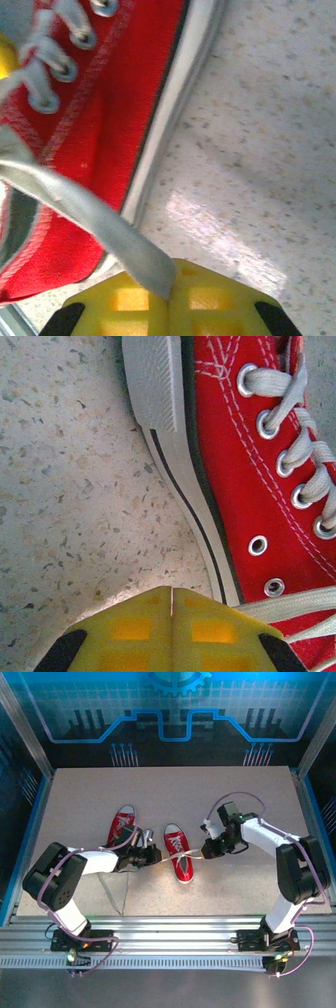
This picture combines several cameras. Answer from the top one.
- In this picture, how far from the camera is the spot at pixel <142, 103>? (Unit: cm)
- approx. 11.3 centimeters
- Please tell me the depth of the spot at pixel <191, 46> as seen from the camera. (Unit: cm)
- approx. 10.7 centimeters
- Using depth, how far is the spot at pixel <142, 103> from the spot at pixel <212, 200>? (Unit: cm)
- approx. 6.0 centimeters
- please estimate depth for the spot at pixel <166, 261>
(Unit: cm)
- approx. 7.7 centimeters
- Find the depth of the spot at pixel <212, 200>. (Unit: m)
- approx. 0.139 meters
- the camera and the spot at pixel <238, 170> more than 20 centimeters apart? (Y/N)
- N
